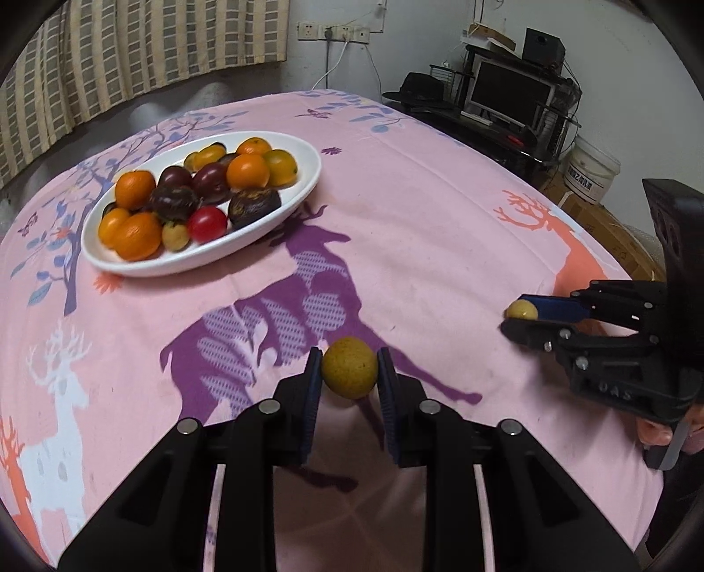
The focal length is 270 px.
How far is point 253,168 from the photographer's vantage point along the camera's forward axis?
7.85 inches

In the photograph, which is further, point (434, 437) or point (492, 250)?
point (492, 250)

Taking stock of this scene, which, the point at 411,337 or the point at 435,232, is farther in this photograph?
the point at 435,232

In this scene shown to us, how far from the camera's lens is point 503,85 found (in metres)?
0.879

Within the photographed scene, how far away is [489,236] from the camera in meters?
0.226

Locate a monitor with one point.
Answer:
[511,93]

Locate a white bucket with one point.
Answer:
[594, 170]

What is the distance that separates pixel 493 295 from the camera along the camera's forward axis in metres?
0.184

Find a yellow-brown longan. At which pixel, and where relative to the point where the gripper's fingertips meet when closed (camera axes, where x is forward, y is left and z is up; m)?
(349,373), offset (-0.026, -0.001, 0.001)

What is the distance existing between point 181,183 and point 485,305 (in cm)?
28.0

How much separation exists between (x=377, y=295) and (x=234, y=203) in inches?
4.95

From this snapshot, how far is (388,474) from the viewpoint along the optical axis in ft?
0.358

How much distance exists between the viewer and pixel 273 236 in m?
0.208

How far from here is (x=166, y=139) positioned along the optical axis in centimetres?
34.3

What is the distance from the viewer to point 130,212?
0.180 m

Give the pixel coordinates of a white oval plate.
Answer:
[308, 178]

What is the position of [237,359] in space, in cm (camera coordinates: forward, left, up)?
(14.2, 6.3, -4.0)

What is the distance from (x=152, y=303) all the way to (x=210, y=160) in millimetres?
171

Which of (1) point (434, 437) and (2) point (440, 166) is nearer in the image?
(1) point (434, 437)

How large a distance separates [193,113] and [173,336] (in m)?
0.553

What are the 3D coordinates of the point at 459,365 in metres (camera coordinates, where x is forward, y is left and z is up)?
(0.149, -0.067, -0.045)
